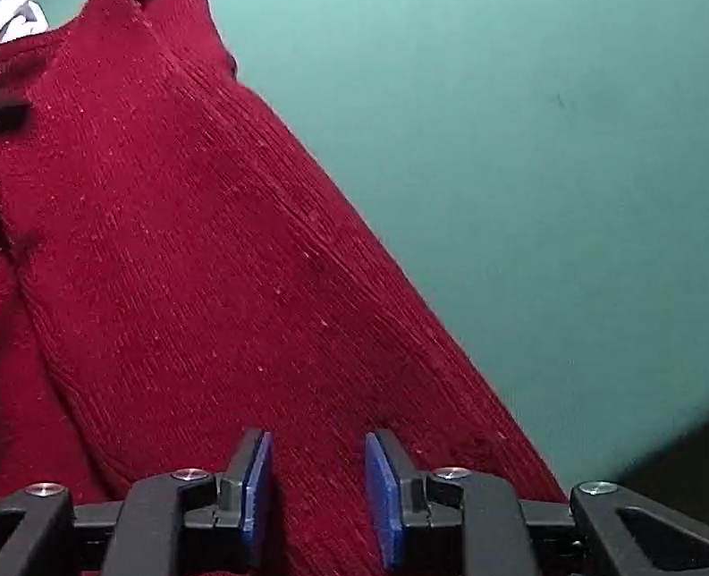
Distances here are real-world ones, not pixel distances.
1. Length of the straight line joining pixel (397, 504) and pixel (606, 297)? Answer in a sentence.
Taking depth into account, pixel (397, 504) and pixel (606, 297) are 4.3 in apart.
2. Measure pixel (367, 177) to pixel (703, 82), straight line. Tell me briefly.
distance from pixel (367, 177) to pixel (703, 82) is roughly 5.6 in
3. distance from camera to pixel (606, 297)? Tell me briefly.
Pixel (606, 297) sits 7.3 in from the camera.
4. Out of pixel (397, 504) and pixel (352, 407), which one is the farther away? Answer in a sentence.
Of pixel (397, 504) and pixel (352, 407), the more remote from the camera is pixel (352, 407).
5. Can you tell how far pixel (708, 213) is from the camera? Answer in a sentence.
In this image, the depth of pixel (708, 213) is roughly 7.7 in.
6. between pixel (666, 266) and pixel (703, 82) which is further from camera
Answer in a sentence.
Depth comparison of pixel (666, 266) and pixel (703, 82): the farther is pixel (703, 82).
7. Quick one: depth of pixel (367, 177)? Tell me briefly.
From the lens, pixel (367, 177) is about 9.9 in away.
